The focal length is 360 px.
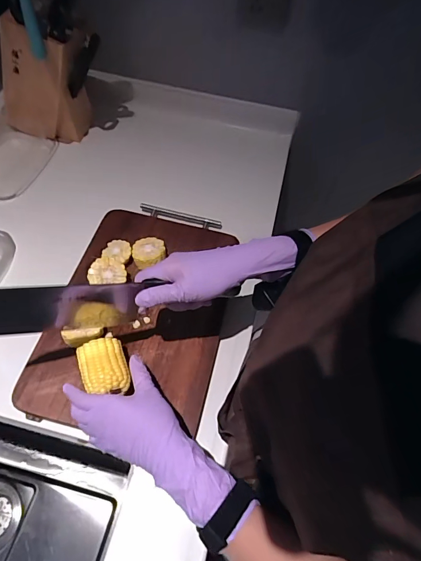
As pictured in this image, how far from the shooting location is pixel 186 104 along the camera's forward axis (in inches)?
32.39

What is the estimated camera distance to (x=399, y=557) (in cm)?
16.9

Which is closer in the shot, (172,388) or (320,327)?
(320,327)

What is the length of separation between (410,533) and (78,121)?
0.823m

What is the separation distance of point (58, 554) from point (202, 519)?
43.5cm

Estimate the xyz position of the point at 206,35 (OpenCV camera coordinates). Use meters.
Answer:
(-0.007, -0.470, 0.702)

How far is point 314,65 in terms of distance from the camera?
739mm

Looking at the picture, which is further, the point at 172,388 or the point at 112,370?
the point at 172,388

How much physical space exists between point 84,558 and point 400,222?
70.6 centimetres

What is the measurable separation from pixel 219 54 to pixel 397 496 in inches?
30.97

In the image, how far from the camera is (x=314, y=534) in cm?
22.3

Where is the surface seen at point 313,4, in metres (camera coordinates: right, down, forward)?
(0.182, -0.487, 0.644)

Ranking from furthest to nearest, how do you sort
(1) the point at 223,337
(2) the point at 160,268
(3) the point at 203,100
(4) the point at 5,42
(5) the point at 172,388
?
(3) the point at 203,100 > (4) the point at 5,42 > (1) the point at 223,337 > (5) the point at 172,388 > (2) the point at 160,268

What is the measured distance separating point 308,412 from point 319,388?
1.7 centimetres

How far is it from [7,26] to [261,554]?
80.1 centimetres

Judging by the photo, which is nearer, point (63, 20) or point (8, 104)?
point (63, 20)

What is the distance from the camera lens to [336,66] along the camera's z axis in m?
0.741

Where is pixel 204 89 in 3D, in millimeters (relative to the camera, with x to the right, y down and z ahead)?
(-13, -418, 799)

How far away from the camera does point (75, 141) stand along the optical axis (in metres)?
0.780

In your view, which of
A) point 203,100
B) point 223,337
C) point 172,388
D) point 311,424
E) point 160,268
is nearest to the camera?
point 311,424

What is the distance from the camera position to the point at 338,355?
0.237 meters

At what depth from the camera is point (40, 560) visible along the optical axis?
0.600 meters

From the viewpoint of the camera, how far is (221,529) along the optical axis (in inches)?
12.99
